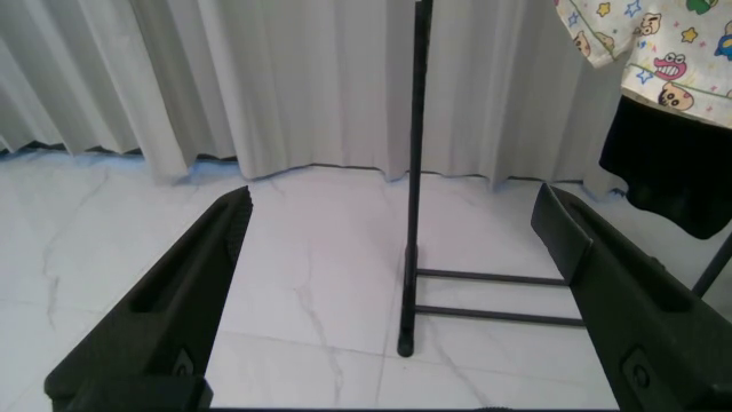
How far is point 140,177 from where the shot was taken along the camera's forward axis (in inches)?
60.66

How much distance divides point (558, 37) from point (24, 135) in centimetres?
216.0

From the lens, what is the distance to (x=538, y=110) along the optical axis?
1386mm

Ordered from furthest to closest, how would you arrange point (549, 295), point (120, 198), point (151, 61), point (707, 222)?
point (120, 198)
point (151, 61)
point (549, 295)
point (707, 222)

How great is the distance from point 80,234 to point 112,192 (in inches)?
9.58

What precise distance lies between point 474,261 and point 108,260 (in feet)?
3.801

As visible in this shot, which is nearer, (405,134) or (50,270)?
(50,270)

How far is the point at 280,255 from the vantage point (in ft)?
3.916

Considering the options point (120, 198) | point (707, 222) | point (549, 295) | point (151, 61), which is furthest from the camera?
point (120, 198)

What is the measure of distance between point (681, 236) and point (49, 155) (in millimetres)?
2584

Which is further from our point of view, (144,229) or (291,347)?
(144,229)

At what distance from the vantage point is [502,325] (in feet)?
3.187

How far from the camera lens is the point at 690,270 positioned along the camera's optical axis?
110.8 cm

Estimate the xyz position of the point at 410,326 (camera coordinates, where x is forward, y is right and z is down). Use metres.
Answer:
(0.936, 0.117, 0.296)

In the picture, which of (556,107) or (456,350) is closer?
(456,350)

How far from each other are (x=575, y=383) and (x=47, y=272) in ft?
4.900

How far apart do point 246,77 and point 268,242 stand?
58.3 cm

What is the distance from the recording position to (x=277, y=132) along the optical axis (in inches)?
58.46

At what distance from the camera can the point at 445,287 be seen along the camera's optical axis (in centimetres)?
108.6

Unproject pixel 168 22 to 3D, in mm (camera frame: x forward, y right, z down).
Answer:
(1207, -639, -615)

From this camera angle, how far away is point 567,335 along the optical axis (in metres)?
0.940

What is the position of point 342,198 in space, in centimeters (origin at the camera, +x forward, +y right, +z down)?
(145.2, -8.1, -4.1)

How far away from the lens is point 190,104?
140.1 cm
